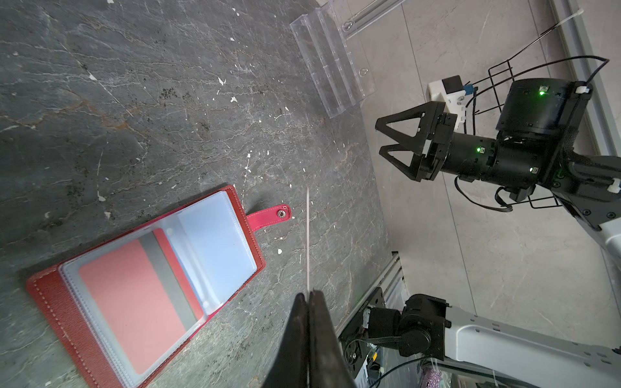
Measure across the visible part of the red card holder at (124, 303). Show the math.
Actual size ≈ 10.0 cm
Opposite edges: (146, 223), (196, 331)
Size in pixels = √((196 − 146)² + (331 − 223)²) = 119 px
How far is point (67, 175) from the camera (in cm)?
15.6
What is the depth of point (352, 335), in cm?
39.2
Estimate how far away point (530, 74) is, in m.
0.513
